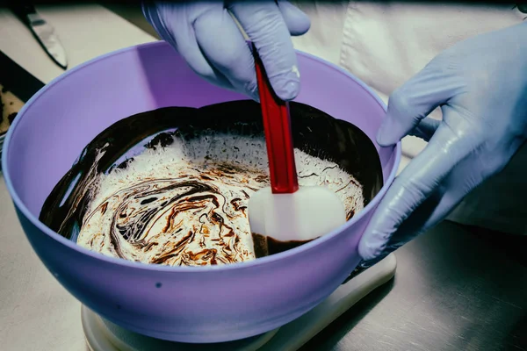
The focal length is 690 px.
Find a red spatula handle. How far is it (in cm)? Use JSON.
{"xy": [277, 135], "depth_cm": 46.3}
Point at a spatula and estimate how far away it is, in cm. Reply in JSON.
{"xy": [285, 195], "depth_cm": 48.7}
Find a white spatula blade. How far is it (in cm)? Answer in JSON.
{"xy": [295, 213], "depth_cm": 47.5}
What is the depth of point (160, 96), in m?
0.550
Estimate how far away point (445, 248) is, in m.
0.561
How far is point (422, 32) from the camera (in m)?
0.564
